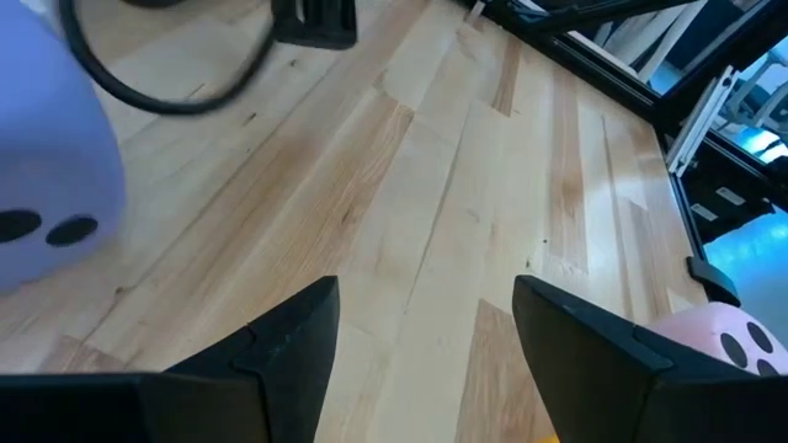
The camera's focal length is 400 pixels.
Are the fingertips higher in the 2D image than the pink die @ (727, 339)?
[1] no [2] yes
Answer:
[2] yes
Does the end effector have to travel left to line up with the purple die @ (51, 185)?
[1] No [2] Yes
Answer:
[2] Yes
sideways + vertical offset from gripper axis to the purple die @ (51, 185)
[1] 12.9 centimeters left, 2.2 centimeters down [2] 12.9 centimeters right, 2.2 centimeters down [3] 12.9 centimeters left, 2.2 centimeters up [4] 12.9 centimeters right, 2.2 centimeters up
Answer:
[3] 12.9 centimeters left, 2.2 centimeters up
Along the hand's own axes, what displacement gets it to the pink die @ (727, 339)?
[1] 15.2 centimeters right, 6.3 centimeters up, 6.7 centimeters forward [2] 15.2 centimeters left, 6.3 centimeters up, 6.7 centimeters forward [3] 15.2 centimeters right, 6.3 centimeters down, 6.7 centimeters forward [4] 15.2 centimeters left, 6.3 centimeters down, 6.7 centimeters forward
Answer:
[3] 15.2 centimeters right, 6.3 centimeters down, 6.7 centimeters forward
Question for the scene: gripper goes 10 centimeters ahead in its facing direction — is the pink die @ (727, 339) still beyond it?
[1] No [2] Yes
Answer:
[1] No
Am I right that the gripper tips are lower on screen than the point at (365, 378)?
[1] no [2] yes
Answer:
[1] no
